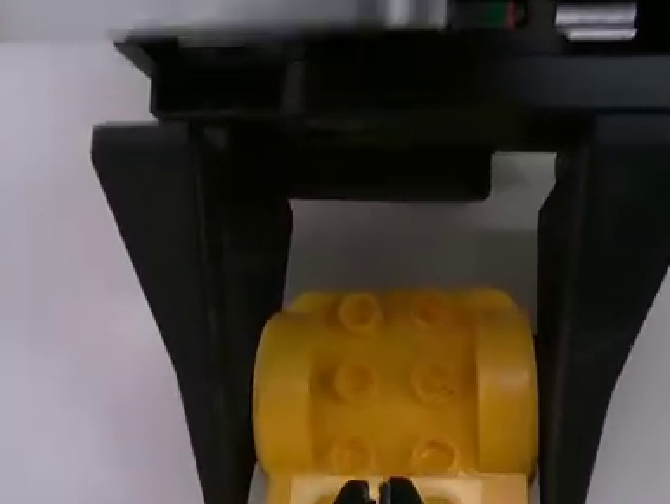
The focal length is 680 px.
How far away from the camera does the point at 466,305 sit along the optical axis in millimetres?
139

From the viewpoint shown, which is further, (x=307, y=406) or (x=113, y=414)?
(x=113, y=414)

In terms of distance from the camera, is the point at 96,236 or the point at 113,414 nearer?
the point at 113,414

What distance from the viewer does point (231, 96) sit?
0.394ft

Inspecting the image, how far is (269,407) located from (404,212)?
0.079 metres

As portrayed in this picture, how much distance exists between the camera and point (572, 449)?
11.7cm

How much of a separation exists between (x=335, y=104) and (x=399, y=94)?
0.035 feet

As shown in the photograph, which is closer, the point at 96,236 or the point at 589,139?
the point at 589,139

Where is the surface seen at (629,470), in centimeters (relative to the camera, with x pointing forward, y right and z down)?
(14.4, 6.5, 4.8)

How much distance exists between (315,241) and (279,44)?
0.079 m

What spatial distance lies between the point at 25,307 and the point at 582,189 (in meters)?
0.156

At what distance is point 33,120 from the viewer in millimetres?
236

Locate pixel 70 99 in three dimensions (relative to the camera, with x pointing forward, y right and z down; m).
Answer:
(0.239, -0.091, -0.052)

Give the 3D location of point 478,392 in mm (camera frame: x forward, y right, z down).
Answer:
(126, 27, 27)

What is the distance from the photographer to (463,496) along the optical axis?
12.3 cm

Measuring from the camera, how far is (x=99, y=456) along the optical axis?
16.5 cm

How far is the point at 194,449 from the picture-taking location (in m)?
0.130

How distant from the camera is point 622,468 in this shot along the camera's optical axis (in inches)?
5.70

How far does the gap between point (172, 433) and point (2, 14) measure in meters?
0.125

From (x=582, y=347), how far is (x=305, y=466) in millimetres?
58

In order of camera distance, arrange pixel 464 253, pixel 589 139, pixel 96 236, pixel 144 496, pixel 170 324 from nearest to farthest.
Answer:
pixel 589 139 < pixel 170 324 < pixel 144 496 < pixel 464 253 < pixel 96 236

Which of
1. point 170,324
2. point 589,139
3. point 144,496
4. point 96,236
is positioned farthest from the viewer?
point 96,236

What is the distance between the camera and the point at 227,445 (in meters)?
0.130
